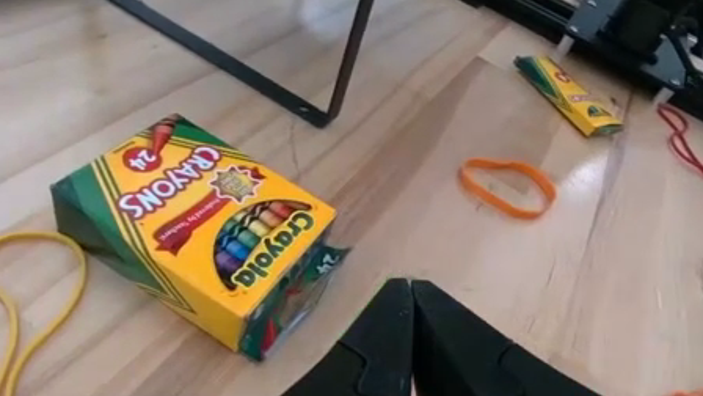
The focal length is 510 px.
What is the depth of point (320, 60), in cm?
37.1
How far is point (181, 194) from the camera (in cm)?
21.6
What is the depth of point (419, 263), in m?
0.27
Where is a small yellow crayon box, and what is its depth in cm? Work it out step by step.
Pixel: (174, 208)
Edges: (97, 157), (316, 301)
Apparent size = √((316 - 97)² + (301 - 157)²) = 262 px
Actual size ≈ 11.2 cm
Distance from the camera = focal length × actual size / apparent size = 510 × 11.2 / 262 = 21.8 cm
